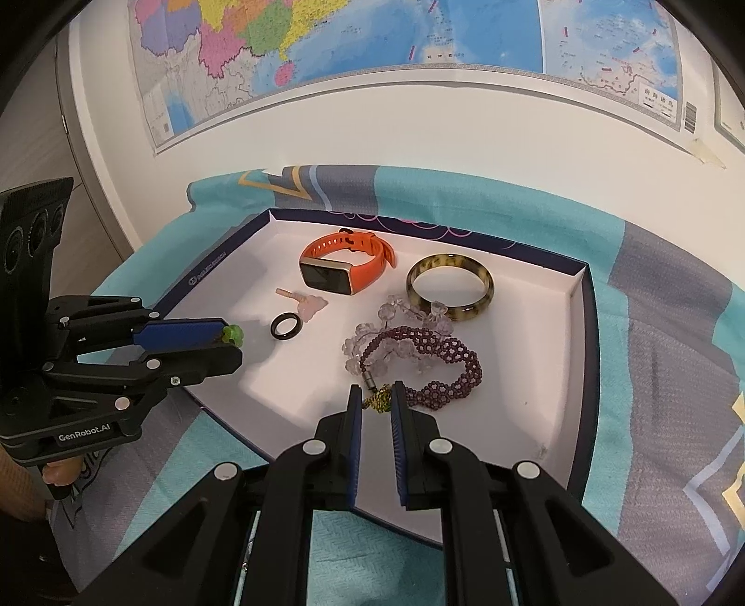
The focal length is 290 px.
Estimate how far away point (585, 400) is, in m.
0.108
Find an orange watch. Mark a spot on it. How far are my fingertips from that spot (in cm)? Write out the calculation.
Where the fingertips would meet: at (376, 401), depth ≈ 12.9 cm
Orange watch: at (324, 274), depth ≈ 19.7 cm
Ahead = object depth - fingertip depth = 19.7 - 12.9 = 6.8 cm
Right of the fingertips ≈ -3.6 cm
Down from the fingertips ≈ -7.0 cm
Straight-line distance = sqrt(ahead^2 + right^2 + down^2) = sqrt(6.8^2 + (-3.6)^2 + (-7.0)^2) = 10.4 cm
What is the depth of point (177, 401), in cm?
16.1
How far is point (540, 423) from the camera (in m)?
0.125
